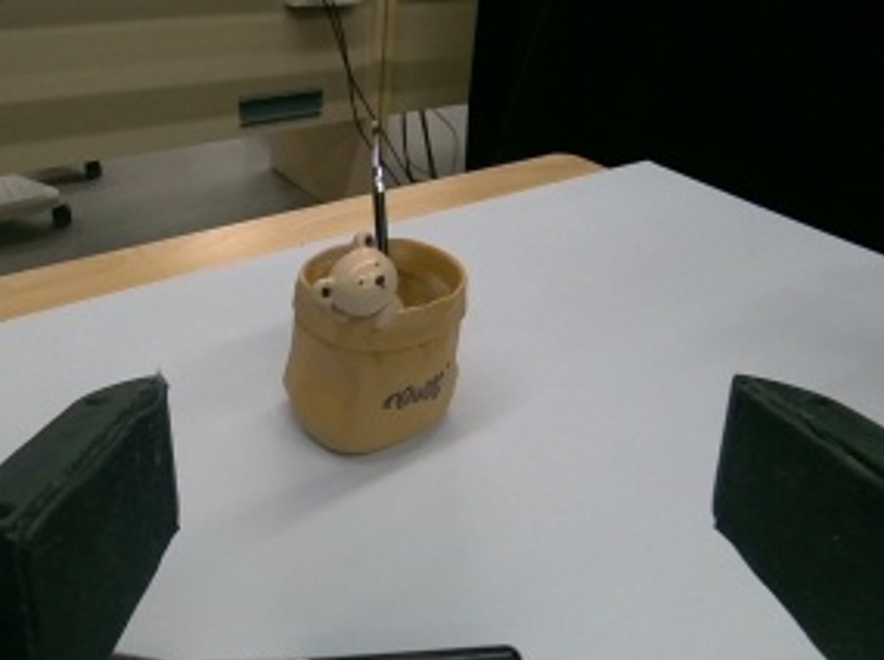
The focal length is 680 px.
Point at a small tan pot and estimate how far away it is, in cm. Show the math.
Position in the image: (367, 376)
Opposite edges: (292, 337), (453, 353)
Span in the image = sqrt((453 - 292)^2 + (353 - 337)^2) = 162 px
Actual span ≈ 7.3 cm
Distance from the camera = focal length * actual span / span in the image = 680 * 7.3 / 162 = 30.6 cm
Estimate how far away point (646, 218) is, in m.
0.561
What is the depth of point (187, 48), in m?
1.364
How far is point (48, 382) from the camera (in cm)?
35.1
